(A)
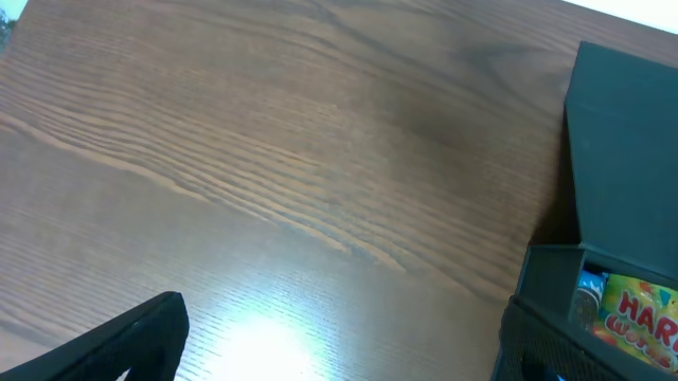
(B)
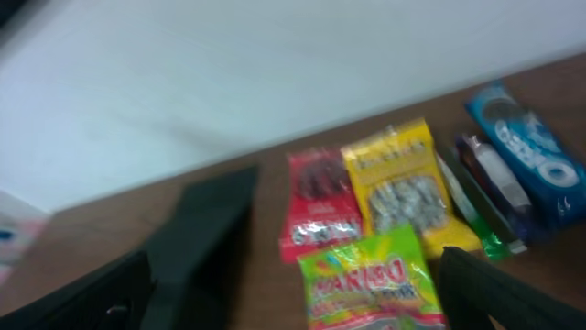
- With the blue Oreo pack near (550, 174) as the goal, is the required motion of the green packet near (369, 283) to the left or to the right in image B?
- right
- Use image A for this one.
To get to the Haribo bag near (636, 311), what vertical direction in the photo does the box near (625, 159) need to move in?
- down
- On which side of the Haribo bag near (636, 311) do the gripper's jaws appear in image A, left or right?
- left
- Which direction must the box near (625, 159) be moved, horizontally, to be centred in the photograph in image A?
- left
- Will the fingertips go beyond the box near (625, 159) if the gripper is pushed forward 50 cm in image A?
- yes
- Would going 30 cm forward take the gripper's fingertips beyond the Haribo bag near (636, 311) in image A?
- yes
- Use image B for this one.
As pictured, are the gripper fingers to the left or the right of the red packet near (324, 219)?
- left
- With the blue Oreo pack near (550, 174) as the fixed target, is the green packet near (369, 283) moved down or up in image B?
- up
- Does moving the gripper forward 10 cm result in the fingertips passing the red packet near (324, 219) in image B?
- no
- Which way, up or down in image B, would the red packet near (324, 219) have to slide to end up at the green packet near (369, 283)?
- down
